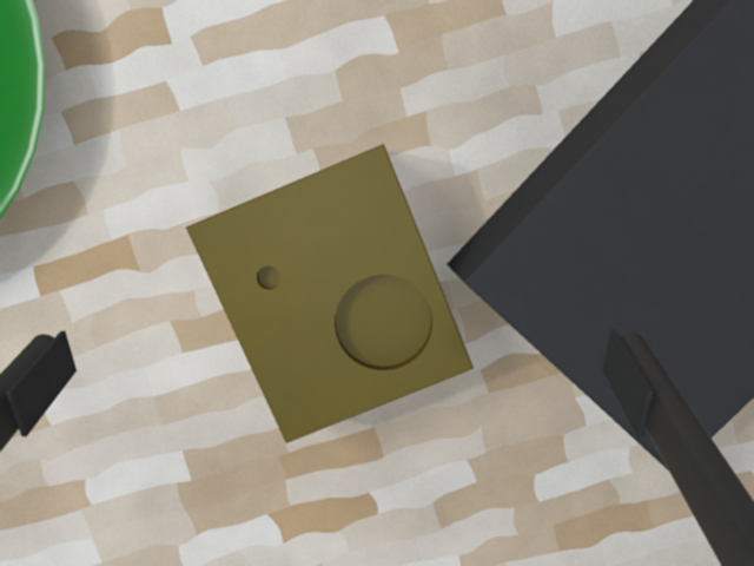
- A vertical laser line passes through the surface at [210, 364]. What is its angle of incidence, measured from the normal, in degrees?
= 0
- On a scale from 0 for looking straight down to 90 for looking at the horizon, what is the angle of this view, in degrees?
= 10
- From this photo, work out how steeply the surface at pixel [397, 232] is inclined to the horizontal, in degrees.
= 0
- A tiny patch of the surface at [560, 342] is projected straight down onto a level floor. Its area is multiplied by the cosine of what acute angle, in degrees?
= 0
